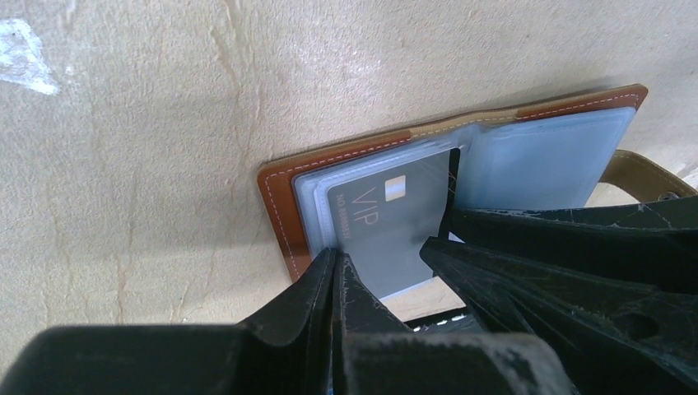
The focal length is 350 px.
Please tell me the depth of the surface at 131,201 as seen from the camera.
The surface at 131,201 is at a depth of 0.116 m.
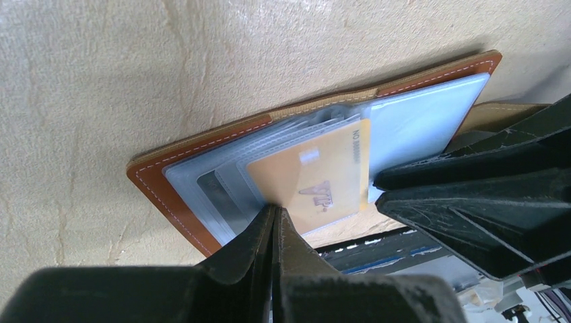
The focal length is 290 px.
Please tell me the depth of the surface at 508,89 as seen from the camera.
The surface at 508,89 is at a depth of 0.158 m.
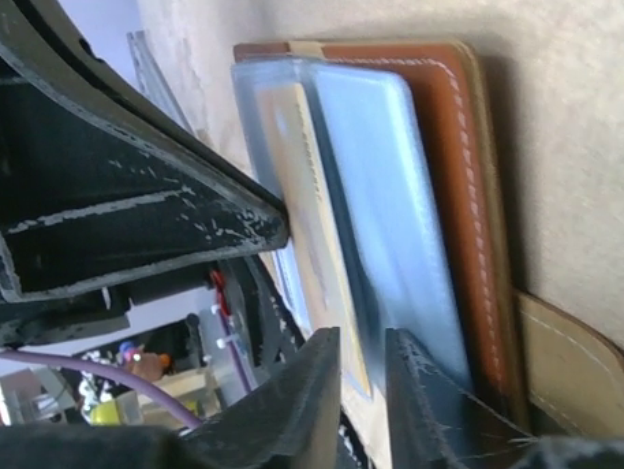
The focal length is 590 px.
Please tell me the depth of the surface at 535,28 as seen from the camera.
The surface at 535,28 is at a depth of 0.079 m.
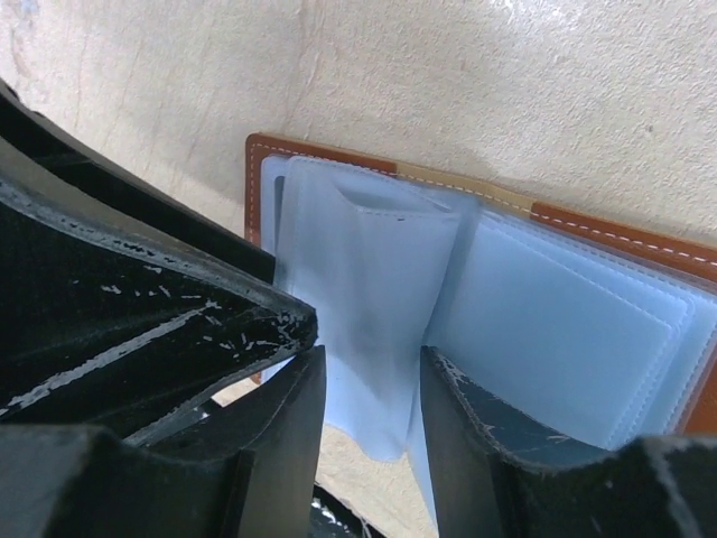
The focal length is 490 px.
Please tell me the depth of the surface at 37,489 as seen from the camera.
The surface at 37,489 is at a depth of 0.031 m.
